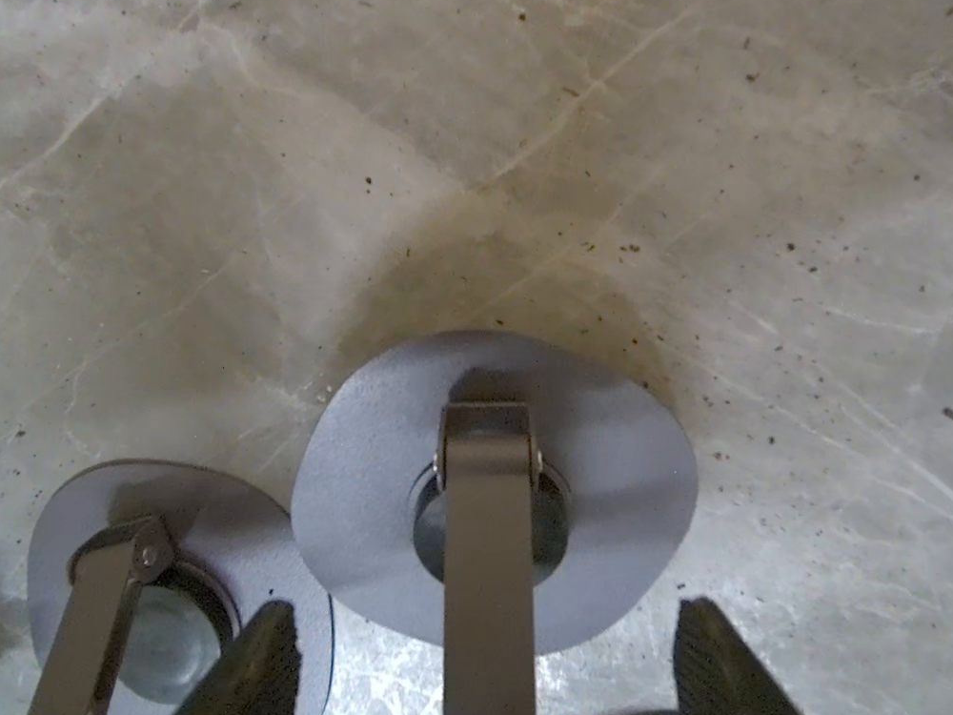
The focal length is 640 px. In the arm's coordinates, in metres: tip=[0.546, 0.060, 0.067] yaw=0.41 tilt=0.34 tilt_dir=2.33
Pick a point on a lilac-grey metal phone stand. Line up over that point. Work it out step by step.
Lilac-grey metal phone stand: pixel (492, 488)
Spot straight below the gripper: (480, 630)
Error right in the image ≈ -0.001 m
Error up in the image ≈ 0.012 m
Image right, in the arm's axes = (cos(yaw), sin(yaw)) = (cos(0.41), sin(0.41)) = (0.917, 0.399)
Image up, in the arm's axes = (-sin(yaw), cos(yaw)) = (-0.399, 0.917)
Move = error right × image right + error up × image up = -0.001 × (0.917, 0.399) + 0.012 × (-0.399, 0.917) = (-0.006, 0.011) m
Goal = tip + move = (0.546, 0.060) + (-0.006, 0.011) = (0.540, 0.071) m
Distance to move = √((-0.006)² + 0.011²) = 0.013 m
Lined up before moving (within 0.02 m)? 0.013 < 0.02, so yes
